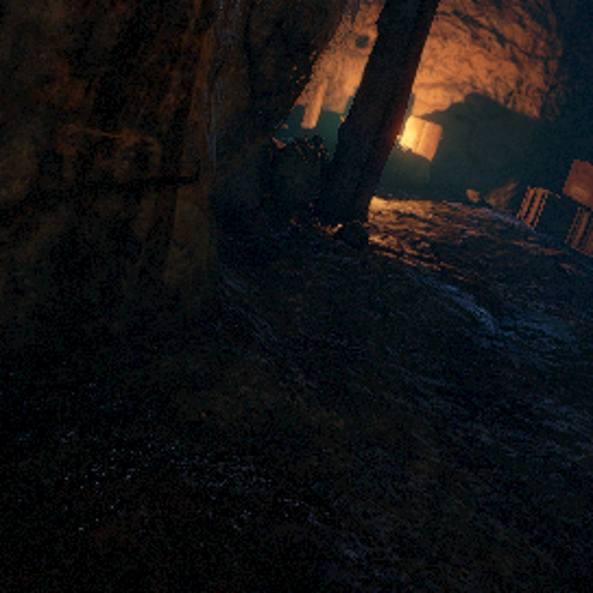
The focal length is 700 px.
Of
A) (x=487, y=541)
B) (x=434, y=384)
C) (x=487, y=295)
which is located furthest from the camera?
(x=487, y=295)

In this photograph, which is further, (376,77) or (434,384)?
(376,77)

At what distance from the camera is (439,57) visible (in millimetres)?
11342

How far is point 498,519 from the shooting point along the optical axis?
3.15 meters

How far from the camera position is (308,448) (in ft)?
10.6

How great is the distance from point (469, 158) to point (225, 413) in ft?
30.6

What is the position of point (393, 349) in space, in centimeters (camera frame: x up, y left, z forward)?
(-33, -65, 473)

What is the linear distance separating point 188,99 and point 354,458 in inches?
72.2

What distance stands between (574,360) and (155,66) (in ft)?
12.7

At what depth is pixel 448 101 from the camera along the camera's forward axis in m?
11.6

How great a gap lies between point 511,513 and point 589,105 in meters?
9.52

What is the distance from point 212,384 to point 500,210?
28.9 ft

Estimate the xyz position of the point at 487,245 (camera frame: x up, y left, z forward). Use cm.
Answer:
(63, -228, 822)

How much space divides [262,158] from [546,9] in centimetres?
652

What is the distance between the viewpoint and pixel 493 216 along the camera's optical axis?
32.5 feet

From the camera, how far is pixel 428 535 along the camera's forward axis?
2858 mm

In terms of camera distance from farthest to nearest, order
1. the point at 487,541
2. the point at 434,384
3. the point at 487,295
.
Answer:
the point at 487,295 > the point at 434,384 > the point at 487,541

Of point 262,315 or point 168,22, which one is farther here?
point 262,315

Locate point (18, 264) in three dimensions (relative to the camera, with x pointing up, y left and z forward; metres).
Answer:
(0.16, 1.21, 3.20)

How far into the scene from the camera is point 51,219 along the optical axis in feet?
10.5

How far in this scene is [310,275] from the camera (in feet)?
17.5

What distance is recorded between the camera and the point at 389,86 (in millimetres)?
6809
